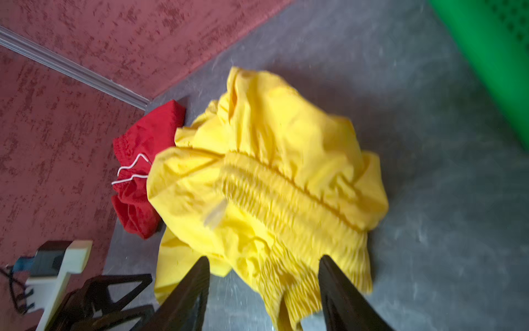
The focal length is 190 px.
<question>Is the gathered elastic waistband at pixel (286, 206) positioned to the left or right of the gripper in this frame?</question>
<answer>Right.</answer>
<question>If we only count the gripper's forward direction, how far is the gathered elastic waistband at pixel (286, 206) from the fingertips? (in cm) A rough figure will do.</question>
<answer>7 cm.</answer>
